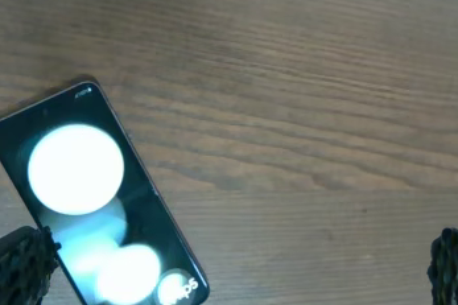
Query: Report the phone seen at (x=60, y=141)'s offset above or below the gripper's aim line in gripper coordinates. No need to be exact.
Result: down: 66 mm
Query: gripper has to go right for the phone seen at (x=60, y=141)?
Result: nope
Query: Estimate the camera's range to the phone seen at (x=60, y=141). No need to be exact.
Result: about 263 mm
